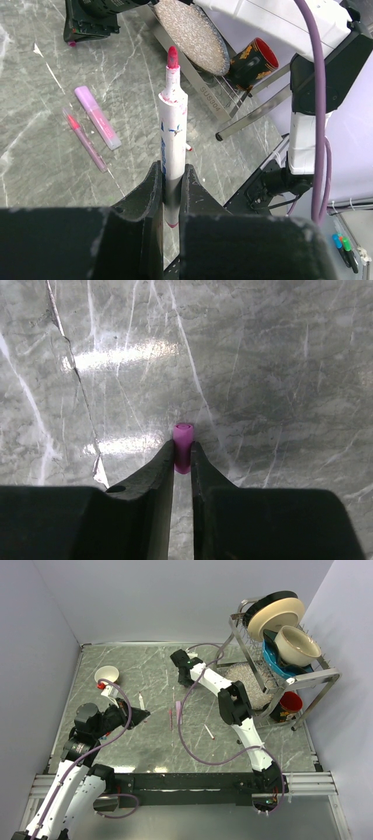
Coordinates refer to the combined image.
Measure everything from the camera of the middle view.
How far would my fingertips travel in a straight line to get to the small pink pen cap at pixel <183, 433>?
approx 1.5 cm
